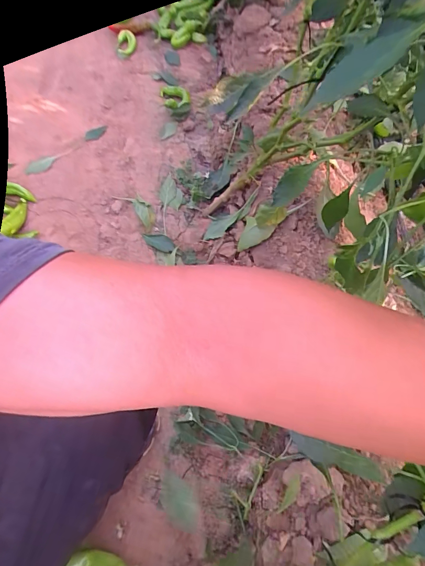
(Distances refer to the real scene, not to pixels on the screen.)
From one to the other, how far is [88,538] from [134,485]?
0.10 meters

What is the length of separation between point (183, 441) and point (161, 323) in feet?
1.74

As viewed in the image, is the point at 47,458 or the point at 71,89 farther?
the point at 71,89

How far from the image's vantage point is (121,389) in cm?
17.3

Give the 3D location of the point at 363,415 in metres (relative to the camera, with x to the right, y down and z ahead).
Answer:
(0.072, 0.063, 0.165)

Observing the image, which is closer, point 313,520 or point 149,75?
point 313,520

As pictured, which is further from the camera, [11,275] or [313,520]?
[313,520]

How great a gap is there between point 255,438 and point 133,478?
0.754ft

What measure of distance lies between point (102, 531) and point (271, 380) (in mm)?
593

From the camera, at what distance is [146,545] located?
573mm

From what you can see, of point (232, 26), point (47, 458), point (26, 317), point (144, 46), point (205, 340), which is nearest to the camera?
point (26, 317)

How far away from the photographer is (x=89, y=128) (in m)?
0.95

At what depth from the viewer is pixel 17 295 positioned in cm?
16.5

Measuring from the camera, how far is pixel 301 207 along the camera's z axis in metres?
0.71

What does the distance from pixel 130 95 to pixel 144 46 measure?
216 millimetres

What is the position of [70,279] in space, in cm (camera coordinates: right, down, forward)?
(-7.3, -0.2, 17.7)

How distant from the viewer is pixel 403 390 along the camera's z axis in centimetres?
15.7

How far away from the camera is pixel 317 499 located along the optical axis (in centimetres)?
50.3

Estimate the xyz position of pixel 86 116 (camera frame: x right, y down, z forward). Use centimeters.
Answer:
(-35.2, -46.4, 96.7)

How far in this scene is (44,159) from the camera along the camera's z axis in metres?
0.88

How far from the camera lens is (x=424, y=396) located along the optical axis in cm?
15.6

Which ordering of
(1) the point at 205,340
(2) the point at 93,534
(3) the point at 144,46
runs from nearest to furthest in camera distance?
1. (1) the point at 205,340
2. (2) the point at 93,534
3. (3) the point at 144,46

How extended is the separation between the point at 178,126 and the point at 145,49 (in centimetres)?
35.4
